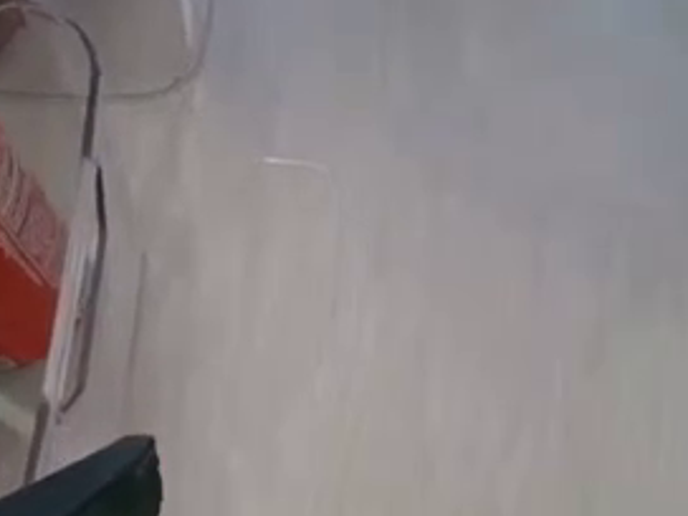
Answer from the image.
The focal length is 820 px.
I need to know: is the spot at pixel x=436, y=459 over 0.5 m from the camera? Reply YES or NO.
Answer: NO
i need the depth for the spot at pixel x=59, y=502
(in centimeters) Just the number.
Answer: 8.2
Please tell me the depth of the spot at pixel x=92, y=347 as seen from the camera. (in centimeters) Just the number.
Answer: 31.4
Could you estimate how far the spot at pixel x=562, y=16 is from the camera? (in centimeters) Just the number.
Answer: 38.8
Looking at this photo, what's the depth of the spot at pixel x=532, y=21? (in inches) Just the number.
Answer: 15.2
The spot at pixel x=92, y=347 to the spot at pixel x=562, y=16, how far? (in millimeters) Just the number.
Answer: 256
